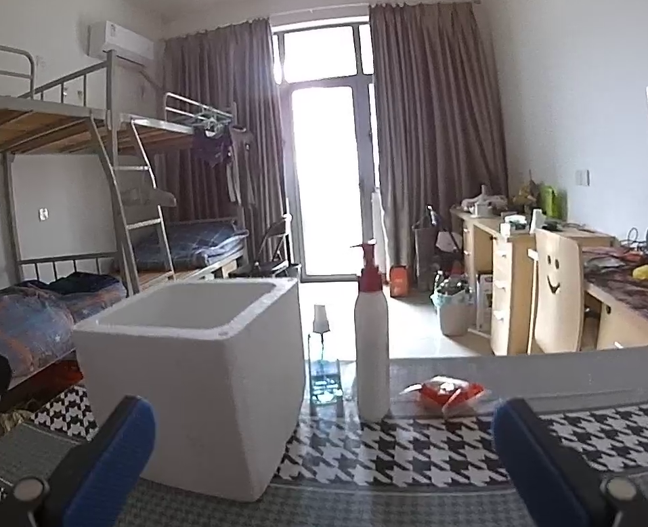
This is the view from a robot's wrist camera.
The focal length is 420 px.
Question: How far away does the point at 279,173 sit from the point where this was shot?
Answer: 3.835 meters

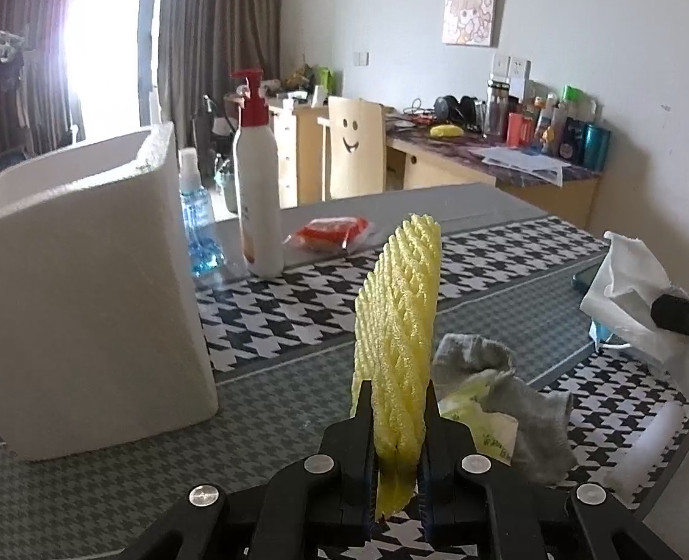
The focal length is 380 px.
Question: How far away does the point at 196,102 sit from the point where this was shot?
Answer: 3.076 meters

